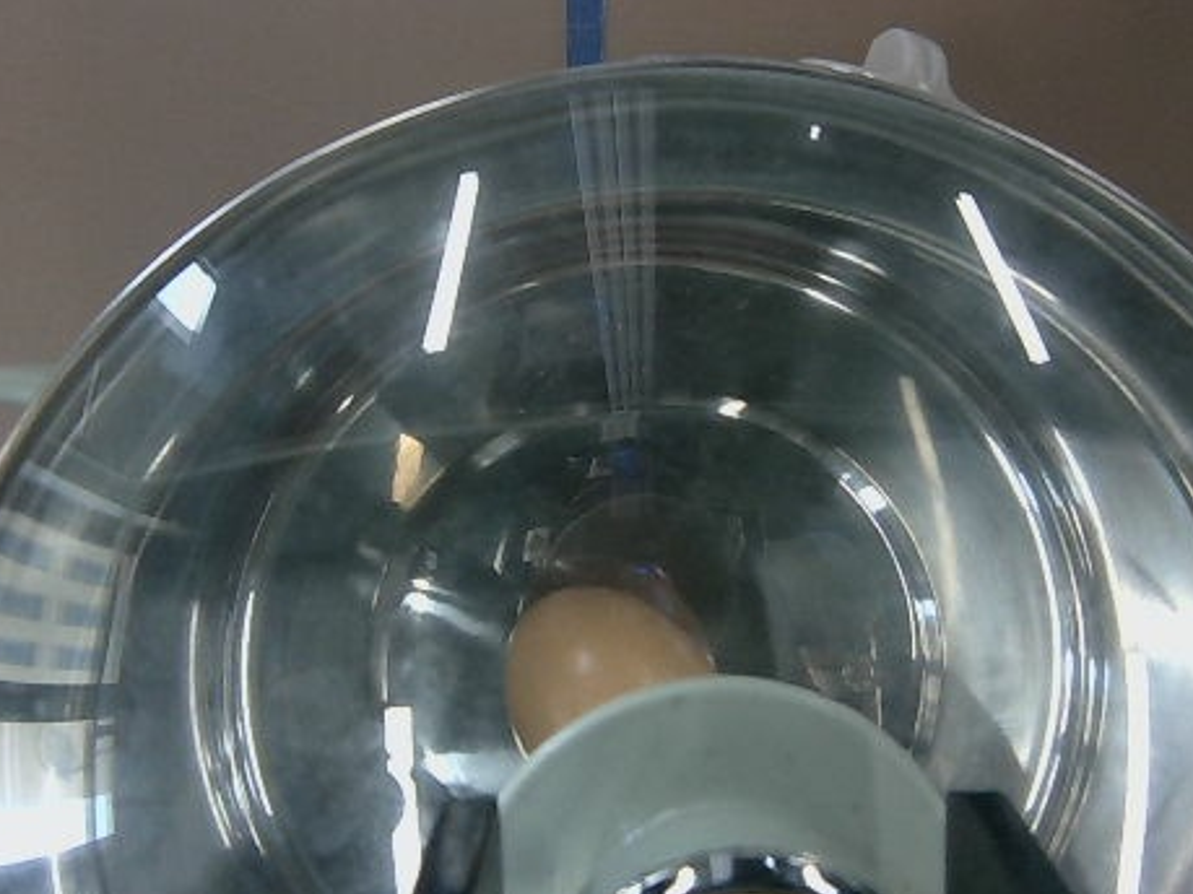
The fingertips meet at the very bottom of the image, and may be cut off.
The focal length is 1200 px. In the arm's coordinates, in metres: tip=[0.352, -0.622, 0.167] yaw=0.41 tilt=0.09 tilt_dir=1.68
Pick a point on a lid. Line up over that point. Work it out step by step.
Lid: pixel (817, 479)
Where the gripper would land: (720, 857)
Gap right in the image ~ 0.034 m
Gap up in the image ~ 0.042 m
Image right, in the arm's axes = (cos(yaw), sin(yaw)) = (cos(0.41), sin(0.41)) = (0.917, 0.399)
Image up, in the arm's axes = (-sin(yaw), cos(yaw)) = (-0.399, 0.917)
Move = gap right * image right + gap up * image up = 0.034 * (0.917, 0.399) + 0.042 * (-0.399, 0.917) = (0.014, 0.052) m
New position = tip + move = (0.352, -0.622) + (0.014, 0.052) = (0.366, -0.570) m
Distance to move = sqrt(0.014**2 + 0.052**2) = 0.054 m
Lined up already (within 0.02 m)? 0.054 >= 0.02, so no
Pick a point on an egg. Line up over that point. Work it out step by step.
Egg: pixel (591, 645)
Where the gripper would land: (720, 857)
Gap right in the image ~ -0.019 m
Gap up in the image ~ 0.009 m
Image right, in the arm's axes = (cos(yaw), sin(yaw)) = (cos(0.41), sin(0.41)) = (0.917, 0.399)
Image up, in the arm's axes = (-sin(yaw), cos(yaw)) = (-0.399, 0.917)
Move = gap right * image right + gap up * image up = -0.019 * (0.917, 0.399) + 0.009 * (-0.399, 0.917) = (-0.021, 0.001) m
New position = tip + move = (0.352, -0.622) + (-0.021, 0.001) = (0.331, -0.621) m
Distance to move = sqrt((-0.021)**2 + 0.001**2) = 0.021 m
Lined up already (within 0.02 m)? 0.021 >= 0.02, so no
